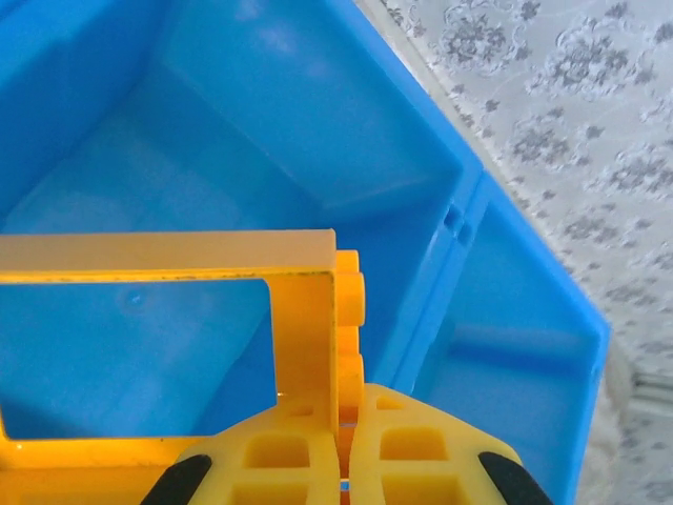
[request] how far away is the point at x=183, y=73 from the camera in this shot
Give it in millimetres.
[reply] I'd say 206 mm.
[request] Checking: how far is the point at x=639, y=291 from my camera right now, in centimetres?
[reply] The point at x=639, y=291 sits about 45.8 cm away.
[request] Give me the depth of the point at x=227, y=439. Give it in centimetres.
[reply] The camera is 6.8 cm from the point at x=227, y=439.
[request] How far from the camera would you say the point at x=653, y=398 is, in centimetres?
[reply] Roughly 56.7 cm.
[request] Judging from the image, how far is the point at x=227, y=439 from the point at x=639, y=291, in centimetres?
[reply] ~52.9 cm
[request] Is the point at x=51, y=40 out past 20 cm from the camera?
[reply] Nope.
